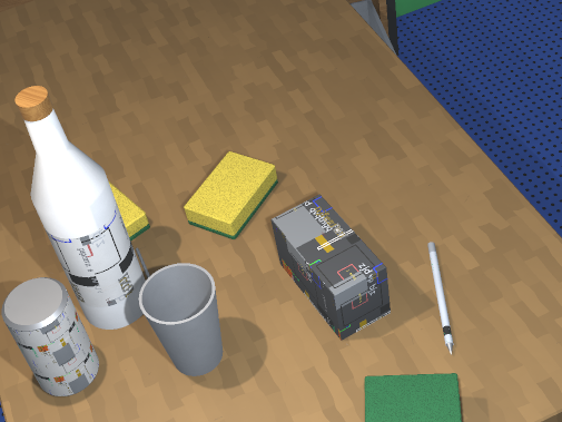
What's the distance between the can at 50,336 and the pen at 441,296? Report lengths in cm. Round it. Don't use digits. forty centimetres
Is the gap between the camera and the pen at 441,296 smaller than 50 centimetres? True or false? false
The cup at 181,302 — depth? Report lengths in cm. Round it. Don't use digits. one hundred two centimetres
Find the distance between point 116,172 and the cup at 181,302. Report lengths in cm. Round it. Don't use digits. twenty-nine centimetres
